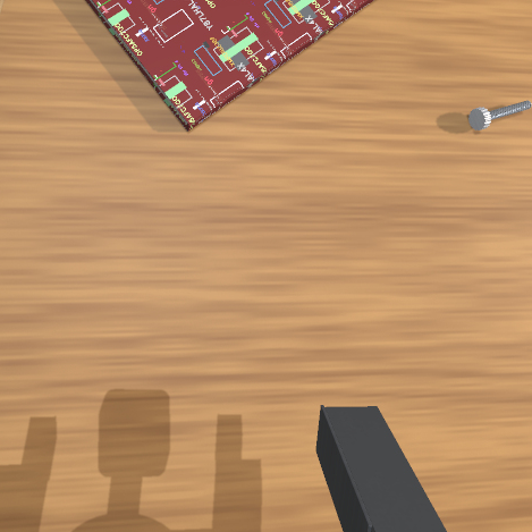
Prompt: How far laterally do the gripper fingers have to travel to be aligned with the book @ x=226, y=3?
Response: Right 3.8 centimetres.

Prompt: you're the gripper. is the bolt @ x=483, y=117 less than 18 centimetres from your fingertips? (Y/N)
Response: N.

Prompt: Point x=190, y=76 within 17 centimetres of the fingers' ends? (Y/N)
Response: N.

